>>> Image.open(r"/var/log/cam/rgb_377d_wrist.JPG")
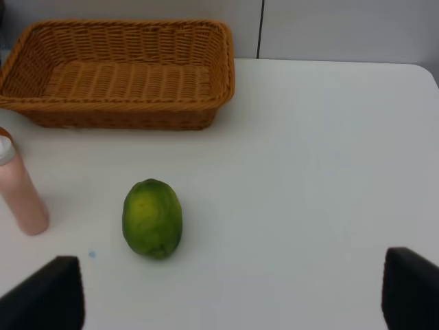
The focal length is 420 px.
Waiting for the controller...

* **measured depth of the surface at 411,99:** 60.5 centimetres.
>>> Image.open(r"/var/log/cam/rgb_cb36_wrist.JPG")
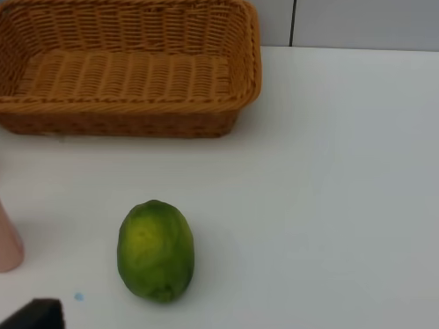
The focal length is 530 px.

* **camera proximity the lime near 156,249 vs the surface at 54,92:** The lime near 156,249.
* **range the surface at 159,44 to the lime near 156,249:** 33.9 centimetres.
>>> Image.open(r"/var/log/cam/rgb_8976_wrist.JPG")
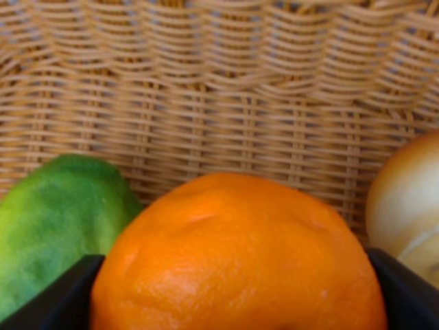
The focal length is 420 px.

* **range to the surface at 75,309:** 9.9 centimetres.
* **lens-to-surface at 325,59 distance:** 18.6 centimetres.
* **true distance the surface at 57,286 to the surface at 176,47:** 12.7 centimetres.
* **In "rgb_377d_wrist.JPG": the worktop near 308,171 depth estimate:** 50.8 centimetres.
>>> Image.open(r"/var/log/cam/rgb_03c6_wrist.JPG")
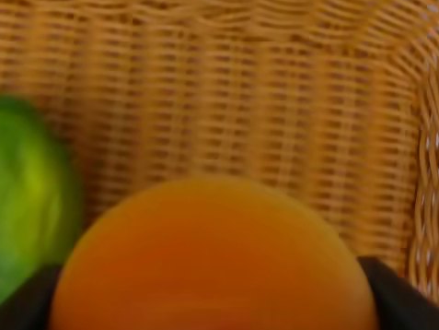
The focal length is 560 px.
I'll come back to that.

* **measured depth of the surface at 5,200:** 18.5 centimetres.
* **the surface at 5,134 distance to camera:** 19.3 centimetres.
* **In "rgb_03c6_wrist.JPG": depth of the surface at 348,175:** 26.6 centimetres.
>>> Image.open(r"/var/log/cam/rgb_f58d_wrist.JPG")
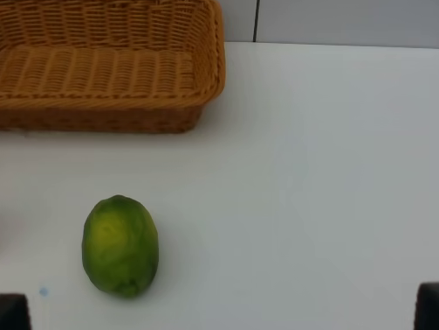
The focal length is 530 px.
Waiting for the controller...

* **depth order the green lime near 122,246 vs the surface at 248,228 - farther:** The surface at 248,228.
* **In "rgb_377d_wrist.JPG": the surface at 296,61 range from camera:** 66.7 centimetres.
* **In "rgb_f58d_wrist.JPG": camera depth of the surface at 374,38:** 66.7 centimetres.
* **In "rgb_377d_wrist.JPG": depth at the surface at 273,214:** 46.3 centimetres.
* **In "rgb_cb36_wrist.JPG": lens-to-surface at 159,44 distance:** 65.5 centimetres.
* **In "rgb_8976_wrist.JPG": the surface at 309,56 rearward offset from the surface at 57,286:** 8.7 centimetres.
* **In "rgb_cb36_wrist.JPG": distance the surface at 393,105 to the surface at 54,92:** 37.6 centimetres.
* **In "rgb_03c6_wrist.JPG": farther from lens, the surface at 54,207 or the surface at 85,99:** The surface at 85,99.
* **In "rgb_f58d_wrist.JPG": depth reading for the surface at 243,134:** 55.8 centimetres.
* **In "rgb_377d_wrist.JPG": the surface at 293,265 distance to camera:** 42.0 centimetres.
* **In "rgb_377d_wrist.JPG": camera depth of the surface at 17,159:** 37.4 centimetres.
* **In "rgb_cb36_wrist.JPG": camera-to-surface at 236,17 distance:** 61.9 centimetres.
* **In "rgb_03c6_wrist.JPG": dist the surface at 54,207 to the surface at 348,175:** 13.8 centimetres.
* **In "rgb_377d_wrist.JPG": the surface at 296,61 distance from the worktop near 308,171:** 23.6 centimetres.
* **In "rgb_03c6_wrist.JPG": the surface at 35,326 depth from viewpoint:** 9.8 centimetres.
